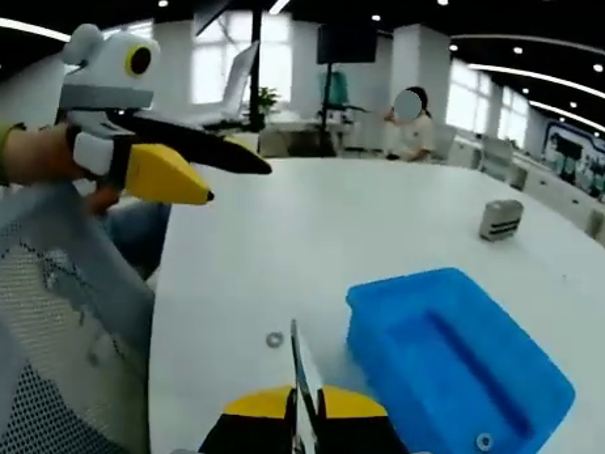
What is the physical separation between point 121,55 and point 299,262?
0.270 m

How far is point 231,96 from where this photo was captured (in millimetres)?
848

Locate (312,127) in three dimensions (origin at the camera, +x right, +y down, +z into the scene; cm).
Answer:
(7.6, -78.5, 207.9)

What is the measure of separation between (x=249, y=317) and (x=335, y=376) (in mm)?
92

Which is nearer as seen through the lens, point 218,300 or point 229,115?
point 218,300

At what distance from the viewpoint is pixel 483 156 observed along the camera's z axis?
2.485m

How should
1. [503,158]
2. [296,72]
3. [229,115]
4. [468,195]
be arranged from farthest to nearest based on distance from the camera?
[296,72] → [503,158] → [229,115] → [468,195]

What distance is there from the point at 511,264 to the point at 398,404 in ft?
1.115

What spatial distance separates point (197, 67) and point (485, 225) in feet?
13.953

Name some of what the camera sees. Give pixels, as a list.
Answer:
- tweezers [303, 370]

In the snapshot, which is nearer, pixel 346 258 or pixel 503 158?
pixel 346 258

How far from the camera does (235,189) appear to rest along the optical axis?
0.528 metres

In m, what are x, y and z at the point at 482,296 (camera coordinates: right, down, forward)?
(0.151, 0.054, 0.191)

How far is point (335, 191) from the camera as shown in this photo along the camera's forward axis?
21.53 inches

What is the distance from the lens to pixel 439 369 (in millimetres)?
180

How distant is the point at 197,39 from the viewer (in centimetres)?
320.0

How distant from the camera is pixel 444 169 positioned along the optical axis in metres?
0.916

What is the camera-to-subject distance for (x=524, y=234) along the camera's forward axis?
1.488ft
